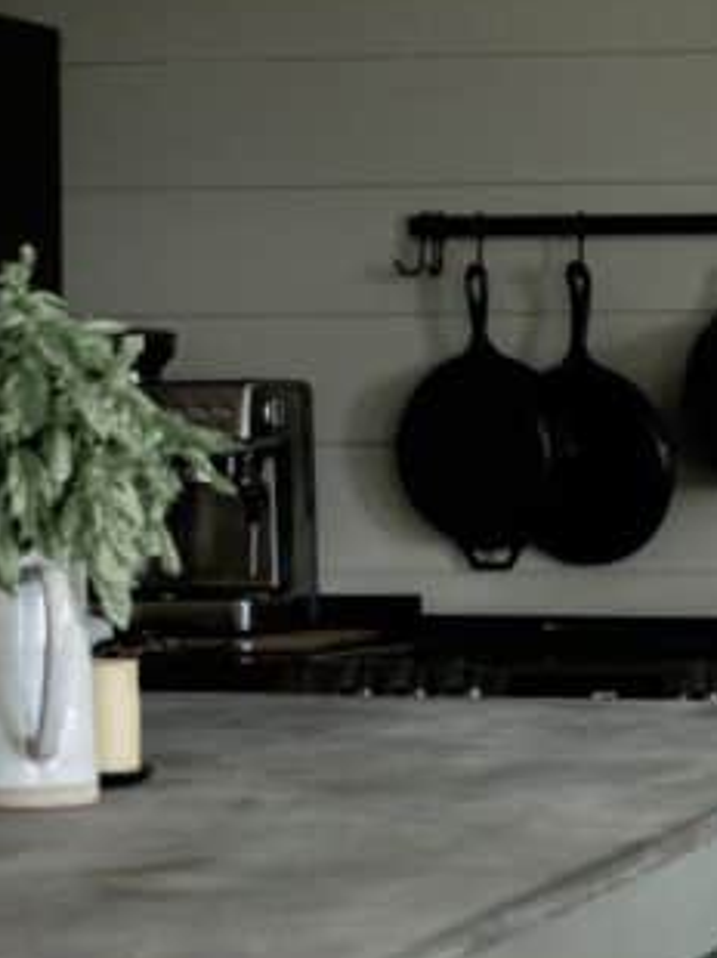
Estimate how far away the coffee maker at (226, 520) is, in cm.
556.6
